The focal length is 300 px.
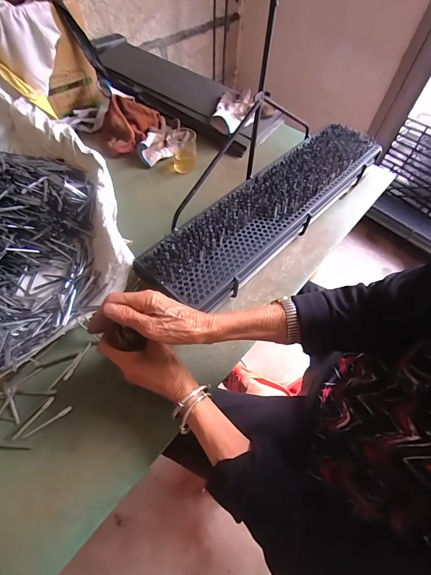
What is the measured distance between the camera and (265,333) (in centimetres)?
38.5

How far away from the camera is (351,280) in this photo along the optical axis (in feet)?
4.478

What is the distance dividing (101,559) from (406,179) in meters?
1.780

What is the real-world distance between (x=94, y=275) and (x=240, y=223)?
0.897ft

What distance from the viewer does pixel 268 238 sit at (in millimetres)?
520

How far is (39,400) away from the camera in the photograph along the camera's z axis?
42.7 cm

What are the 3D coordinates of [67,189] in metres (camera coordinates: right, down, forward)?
(-0.292, -0.194, 0.586)

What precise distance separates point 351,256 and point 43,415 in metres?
1.305

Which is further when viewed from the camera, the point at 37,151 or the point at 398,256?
the point at 398,256

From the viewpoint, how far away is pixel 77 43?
27.20 inches

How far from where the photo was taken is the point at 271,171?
59.1 centimetres

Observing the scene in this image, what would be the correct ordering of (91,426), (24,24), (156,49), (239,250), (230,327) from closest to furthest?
(230,327) → (91,426) → (239,250) → (24,24) → (156,49)

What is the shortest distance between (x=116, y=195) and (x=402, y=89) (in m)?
1.231

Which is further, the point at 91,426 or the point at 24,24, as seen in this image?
the point at 24,24

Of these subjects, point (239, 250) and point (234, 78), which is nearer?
point (239, 250)

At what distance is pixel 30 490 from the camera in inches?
14.76

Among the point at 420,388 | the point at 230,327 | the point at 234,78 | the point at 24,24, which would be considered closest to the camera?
the point at 420,388

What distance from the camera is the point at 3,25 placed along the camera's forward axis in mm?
597

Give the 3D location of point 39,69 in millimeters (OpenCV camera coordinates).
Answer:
(-403, -497, 678)

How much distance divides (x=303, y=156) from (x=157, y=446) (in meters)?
0.590

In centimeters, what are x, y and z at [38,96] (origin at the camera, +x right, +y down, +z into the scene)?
(-40.0, -43.1, 67.0)

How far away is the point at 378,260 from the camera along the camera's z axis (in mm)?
1319

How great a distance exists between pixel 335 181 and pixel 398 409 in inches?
18.02
